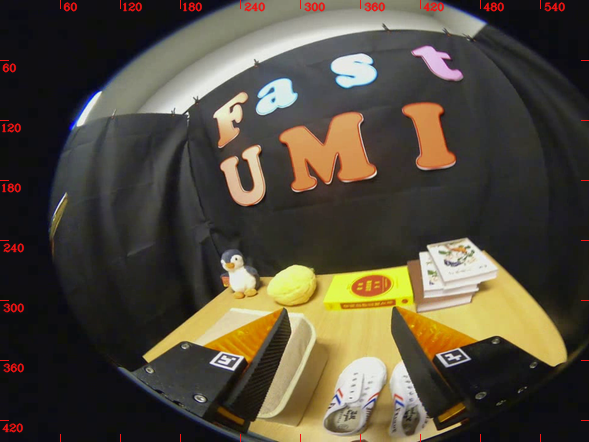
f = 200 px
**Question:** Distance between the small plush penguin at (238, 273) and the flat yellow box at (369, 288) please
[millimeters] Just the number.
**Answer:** 517

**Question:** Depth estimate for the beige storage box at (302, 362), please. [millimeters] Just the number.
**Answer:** 244

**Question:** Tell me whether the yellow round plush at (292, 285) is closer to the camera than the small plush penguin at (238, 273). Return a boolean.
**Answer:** true

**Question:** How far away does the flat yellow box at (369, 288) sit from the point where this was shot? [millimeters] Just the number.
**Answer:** 537

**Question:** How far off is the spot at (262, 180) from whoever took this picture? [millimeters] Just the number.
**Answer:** 960

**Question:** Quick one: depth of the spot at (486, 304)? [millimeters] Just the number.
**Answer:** 290

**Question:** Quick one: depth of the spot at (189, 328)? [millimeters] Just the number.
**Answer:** 584

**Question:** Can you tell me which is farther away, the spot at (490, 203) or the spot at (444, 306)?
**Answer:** spot at (490, 203)

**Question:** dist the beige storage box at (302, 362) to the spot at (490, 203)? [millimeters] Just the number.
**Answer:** 876

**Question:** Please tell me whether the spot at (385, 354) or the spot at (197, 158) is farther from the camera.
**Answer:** spot at (197, 158)

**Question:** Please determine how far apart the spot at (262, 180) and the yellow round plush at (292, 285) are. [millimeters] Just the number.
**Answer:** 598

